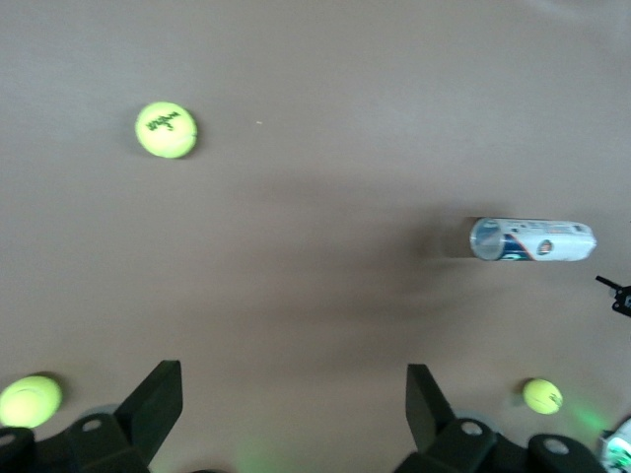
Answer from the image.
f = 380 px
farther object (the surface at (x=378, y=290) | the surface at (x=3, y=180)) ... The surface at (x=378, y=290)
the tennis ball near (x=29, y=401) to the surface at (x=378, y=290) straight line ... 525mm
viewer distance to the surface at (x=384, y=156) ... 605mm
point-to-point distance the surface at (x=579, y=334)–the surface at (x=226, y=453) ... 770mm
estimated 3D distance, the surface at (x=336, y=420) to the surface at (x=126, y=136) ... 589mm
